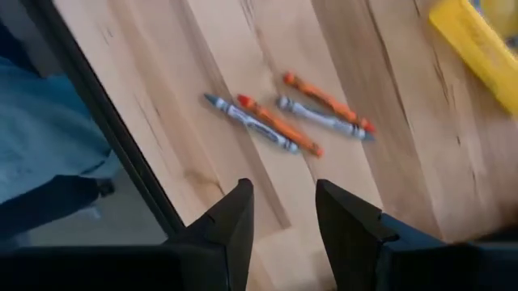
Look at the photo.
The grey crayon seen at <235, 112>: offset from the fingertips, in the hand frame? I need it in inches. 1.4 left; 0.2 up; 4.6 forward
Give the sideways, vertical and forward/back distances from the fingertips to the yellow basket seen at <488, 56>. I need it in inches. 5.6 right; 2.0 up; 3.6 forward
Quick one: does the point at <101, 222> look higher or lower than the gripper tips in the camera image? Lower.
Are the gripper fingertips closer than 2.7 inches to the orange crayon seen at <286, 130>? Nope.
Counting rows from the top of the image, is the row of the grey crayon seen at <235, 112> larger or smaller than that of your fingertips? Smaller.
